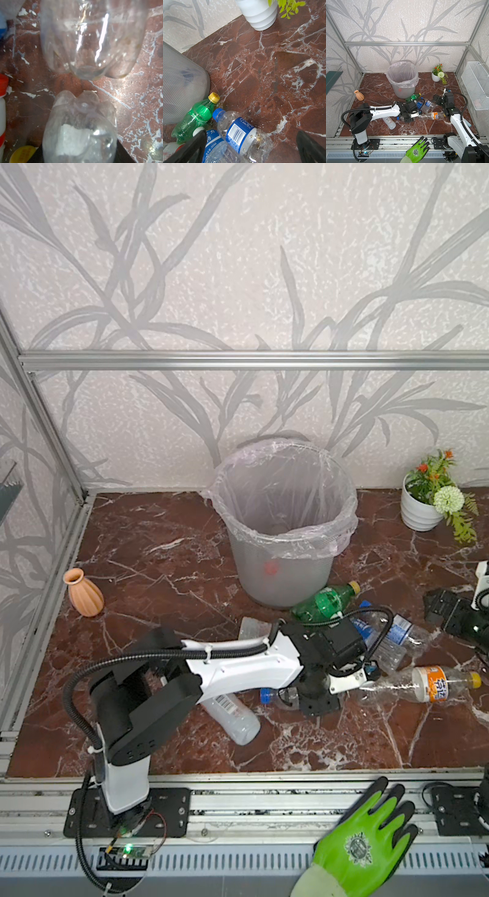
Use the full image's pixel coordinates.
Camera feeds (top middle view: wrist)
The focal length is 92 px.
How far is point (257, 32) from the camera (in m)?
0.337
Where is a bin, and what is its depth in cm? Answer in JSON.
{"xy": [165, 84], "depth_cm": 22.6}
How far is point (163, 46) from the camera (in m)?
0.235
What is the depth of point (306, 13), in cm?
27.6
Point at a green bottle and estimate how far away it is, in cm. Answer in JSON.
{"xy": [195, 117], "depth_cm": 24.7}
